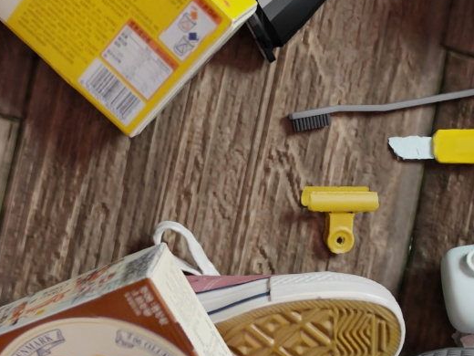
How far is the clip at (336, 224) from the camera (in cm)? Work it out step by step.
Endpoints: (300, 202), (379, 202)
Physical size: about 5.7 cm
Apparent size = 379 - 300 = 79 px
Focal length: about 840 px
Depth = focal length * physical size / apparent size = 840 * 5.7 / 79 = 60.6 cm
